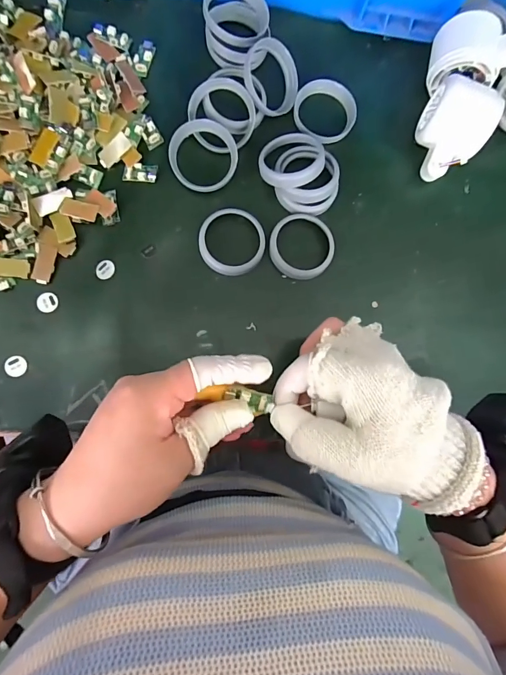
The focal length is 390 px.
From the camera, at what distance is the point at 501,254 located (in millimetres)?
388

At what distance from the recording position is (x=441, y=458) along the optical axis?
22.8 centimetres

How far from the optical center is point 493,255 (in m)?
0.384

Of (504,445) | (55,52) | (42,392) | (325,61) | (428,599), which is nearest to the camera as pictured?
(428,599)

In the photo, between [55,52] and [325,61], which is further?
[325,61]

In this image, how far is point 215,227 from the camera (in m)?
0.346

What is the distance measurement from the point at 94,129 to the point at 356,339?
28.7cm

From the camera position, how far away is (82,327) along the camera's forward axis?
12.73 inches

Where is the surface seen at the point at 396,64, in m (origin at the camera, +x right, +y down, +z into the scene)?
(0.145, -0.276, 0.400)

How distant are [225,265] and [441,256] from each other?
0.682ft

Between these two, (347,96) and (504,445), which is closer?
(504,445)

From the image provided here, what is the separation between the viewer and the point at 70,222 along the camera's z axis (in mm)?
333

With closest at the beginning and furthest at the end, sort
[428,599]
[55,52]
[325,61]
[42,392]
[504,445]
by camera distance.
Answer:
1. [428,599]
2. [504,445]
3. [42,392]
4. [55,52]
5. [325,61]

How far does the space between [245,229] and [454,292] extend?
207 millimetres

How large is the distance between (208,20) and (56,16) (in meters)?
0.146

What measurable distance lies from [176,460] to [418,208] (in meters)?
0.324

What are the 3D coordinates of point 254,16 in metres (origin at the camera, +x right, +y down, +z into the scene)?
(0.001, -0.297, 0.365)

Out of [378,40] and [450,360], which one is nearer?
[450,360]

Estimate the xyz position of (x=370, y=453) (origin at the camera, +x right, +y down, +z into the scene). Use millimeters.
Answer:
(67, 66, 222)

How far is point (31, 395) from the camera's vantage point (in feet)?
1.023

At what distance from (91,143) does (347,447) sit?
0.326m

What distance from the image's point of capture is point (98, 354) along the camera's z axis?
1.056 ft

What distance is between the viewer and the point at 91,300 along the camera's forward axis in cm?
32.7
